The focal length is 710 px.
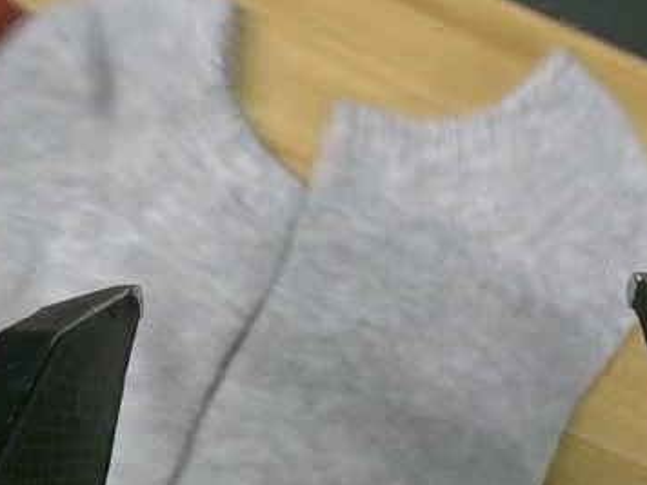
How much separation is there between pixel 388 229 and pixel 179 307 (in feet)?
0.192

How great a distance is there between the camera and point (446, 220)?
0.192 meters

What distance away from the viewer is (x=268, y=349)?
18.4 cm

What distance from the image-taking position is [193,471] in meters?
0.177

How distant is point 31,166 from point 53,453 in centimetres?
13.0

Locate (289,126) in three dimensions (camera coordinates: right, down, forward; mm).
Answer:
(-9, -32, 195)

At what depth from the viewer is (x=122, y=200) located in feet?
0.608

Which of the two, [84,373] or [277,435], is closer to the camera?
[84,373]

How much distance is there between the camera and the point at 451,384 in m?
0.186

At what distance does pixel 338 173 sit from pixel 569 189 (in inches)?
2.49

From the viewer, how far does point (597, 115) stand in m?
0.194

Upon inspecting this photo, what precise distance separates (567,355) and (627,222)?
0.040m

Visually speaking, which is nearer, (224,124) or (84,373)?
(84,373)

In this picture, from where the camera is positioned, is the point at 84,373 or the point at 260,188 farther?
the point at 260,188

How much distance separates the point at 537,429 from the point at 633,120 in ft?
0.300

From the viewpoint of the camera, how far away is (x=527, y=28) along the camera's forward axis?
20.4 centimetres

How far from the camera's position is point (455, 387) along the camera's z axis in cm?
18.6

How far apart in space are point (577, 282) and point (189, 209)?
0.105m

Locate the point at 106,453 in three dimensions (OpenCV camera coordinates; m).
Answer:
(-0.027, 0.026, 0.090)

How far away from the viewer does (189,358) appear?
0.181 meters

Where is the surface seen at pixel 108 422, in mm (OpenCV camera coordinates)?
(-27, 23, 91)
